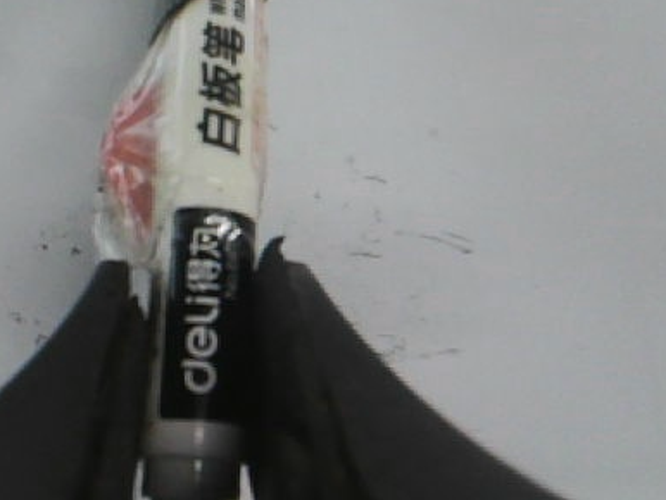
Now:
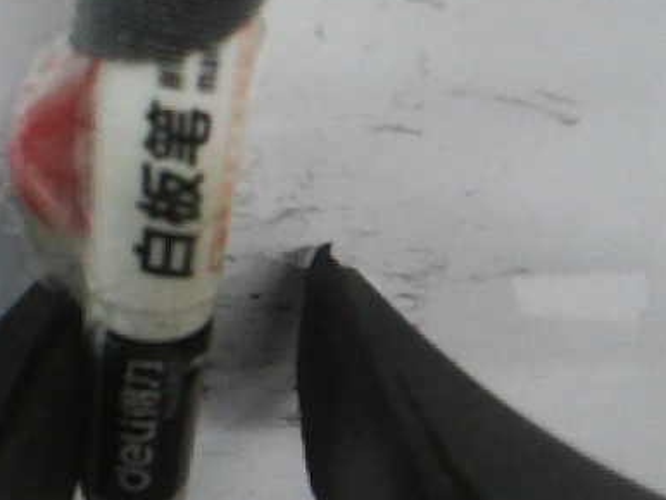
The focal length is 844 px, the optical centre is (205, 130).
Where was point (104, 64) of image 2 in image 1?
moved
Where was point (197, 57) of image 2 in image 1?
moved
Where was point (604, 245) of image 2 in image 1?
[500, 333]
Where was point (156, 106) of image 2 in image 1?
moved
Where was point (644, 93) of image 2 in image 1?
[507, 234]
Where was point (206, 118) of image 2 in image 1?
moved
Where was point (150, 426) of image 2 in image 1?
moved
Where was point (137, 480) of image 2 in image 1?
moved
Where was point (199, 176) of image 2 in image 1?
moved
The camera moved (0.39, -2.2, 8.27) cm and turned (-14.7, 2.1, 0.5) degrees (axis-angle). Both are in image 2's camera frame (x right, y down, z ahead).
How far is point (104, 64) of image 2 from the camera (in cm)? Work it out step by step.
Same point in image 1: it moved, so can't triangulate
Depth ≈ 8.9 cm
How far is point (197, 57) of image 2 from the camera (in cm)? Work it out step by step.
Same point in image 1: it moved, so can't triangulate
Depth ≈ 8.6 cm
